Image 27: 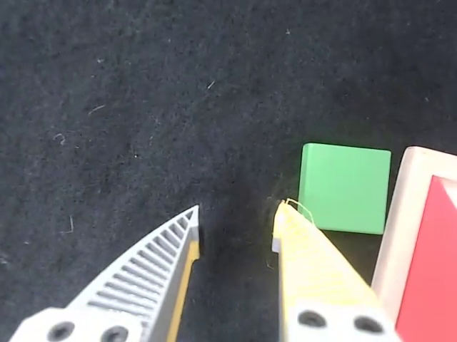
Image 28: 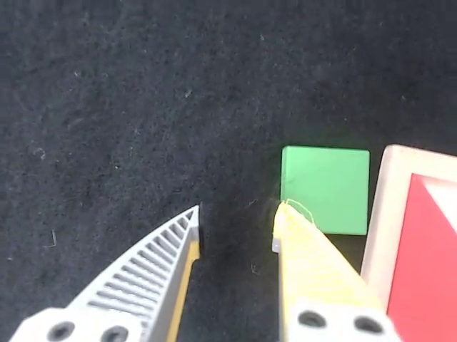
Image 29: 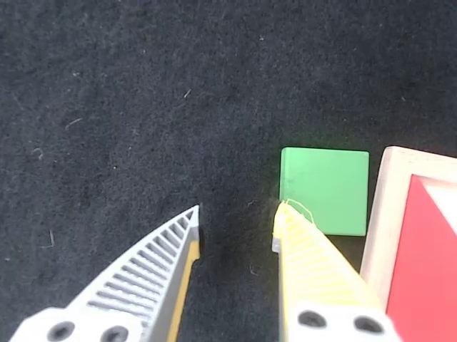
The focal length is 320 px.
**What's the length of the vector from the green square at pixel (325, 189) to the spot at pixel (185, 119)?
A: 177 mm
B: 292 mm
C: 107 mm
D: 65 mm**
D

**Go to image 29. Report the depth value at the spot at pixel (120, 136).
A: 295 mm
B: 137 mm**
B

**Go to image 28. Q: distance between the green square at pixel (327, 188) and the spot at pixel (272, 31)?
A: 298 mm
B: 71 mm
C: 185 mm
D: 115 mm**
B

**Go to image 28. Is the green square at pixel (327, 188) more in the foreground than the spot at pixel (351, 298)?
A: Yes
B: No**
B

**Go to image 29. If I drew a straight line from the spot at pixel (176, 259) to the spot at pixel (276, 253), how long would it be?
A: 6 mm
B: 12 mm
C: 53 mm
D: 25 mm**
C

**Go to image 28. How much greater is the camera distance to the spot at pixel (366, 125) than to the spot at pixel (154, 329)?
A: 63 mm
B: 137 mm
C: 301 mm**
A

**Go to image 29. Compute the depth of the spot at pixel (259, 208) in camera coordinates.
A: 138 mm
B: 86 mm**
A

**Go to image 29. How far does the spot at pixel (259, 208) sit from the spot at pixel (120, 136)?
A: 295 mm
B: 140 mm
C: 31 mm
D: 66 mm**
D

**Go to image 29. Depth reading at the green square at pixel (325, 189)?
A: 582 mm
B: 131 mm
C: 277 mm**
B

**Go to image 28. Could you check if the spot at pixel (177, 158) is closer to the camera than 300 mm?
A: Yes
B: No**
A

